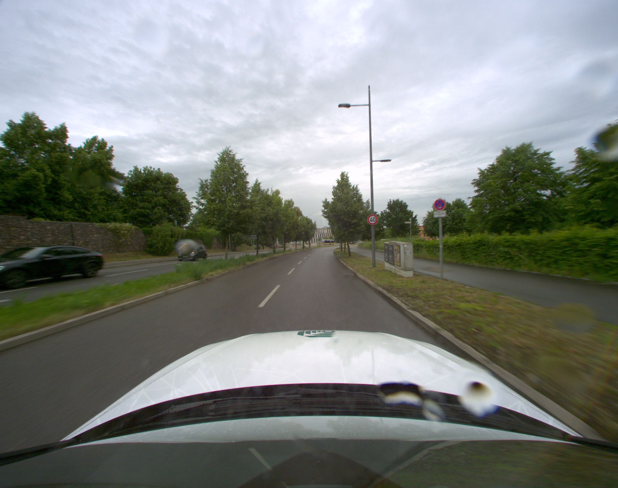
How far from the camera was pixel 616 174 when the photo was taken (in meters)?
15.3

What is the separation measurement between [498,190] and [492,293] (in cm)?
2076

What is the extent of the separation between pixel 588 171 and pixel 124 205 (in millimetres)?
47026

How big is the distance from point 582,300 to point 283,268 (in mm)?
12218

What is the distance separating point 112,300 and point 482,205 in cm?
2813

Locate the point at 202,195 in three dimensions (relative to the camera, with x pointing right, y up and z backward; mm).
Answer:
(-7097, 2989, -14781)

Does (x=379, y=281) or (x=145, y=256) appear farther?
(x=145, y=256)

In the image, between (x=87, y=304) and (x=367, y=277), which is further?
(x=367, y=277)

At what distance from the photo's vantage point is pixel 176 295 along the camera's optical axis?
7032 millimetres

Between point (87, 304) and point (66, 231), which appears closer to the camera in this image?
point (87, 304)

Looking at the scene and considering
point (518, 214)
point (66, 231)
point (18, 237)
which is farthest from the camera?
point (518, 214)

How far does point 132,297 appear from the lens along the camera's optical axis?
6176 mm

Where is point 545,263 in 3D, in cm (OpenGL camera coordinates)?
(841, -74, -837)

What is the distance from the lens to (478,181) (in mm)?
24404

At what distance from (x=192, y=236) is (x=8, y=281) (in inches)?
1143

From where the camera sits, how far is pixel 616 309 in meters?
4.30

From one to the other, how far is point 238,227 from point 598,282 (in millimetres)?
15794

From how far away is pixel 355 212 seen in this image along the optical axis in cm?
2093

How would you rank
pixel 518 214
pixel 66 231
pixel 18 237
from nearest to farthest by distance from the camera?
pixel 18 237
pixel 66 231
pixel 518 214

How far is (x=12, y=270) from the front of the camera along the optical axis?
8652 millimetres

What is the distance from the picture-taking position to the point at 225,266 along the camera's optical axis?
12873mm

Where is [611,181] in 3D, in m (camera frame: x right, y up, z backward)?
(20.20, 4.07, -15.64)

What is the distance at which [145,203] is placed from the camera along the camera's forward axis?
3058cm
